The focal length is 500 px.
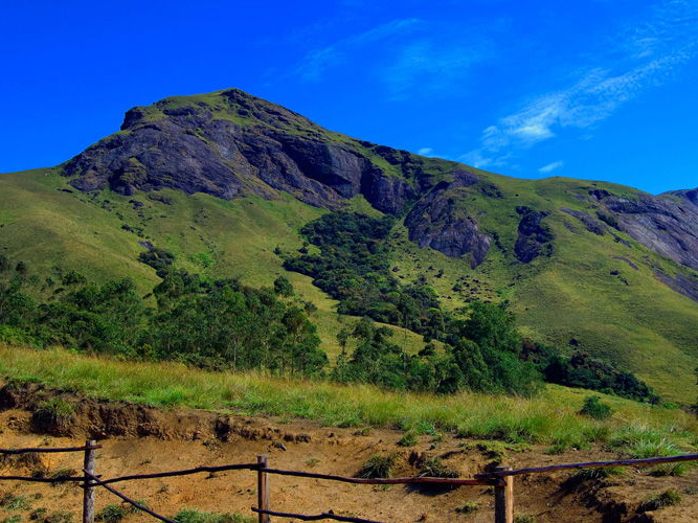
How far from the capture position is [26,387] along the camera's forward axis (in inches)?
429

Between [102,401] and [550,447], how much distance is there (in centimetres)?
836

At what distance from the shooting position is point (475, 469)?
689 centimetres

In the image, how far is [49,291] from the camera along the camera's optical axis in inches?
2831

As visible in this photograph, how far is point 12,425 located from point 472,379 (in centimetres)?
3065

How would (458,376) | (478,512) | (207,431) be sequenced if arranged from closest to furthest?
(478,512)
(207,431)
(458,376)

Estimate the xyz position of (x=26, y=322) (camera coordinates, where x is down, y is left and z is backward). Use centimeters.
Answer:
(512, 2661, -4477)

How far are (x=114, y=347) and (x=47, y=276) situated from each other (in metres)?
49.4

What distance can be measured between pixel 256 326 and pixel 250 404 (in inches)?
1253

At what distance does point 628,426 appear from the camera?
25.1 feet

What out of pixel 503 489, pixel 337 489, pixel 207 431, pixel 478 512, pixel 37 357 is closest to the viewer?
pixel 503 489

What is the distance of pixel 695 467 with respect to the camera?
19.8 ft

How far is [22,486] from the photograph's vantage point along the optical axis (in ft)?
29.2

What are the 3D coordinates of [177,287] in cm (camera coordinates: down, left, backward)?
(276, 1804, -5561)

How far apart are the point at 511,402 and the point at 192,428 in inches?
236

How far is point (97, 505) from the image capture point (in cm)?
809

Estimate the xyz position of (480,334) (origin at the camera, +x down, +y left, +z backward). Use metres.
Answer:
(7.56, -13.72, -51.08)

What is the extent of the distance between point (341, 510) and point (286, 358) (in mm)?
36667

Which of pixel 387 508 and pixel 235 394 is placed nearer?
pixel 387 508

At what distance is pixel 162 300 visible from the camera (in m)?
53.0

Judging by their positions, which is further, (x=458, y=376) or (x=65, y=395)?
(x=458, y=376)

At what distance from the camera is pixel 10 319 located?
4631 cm
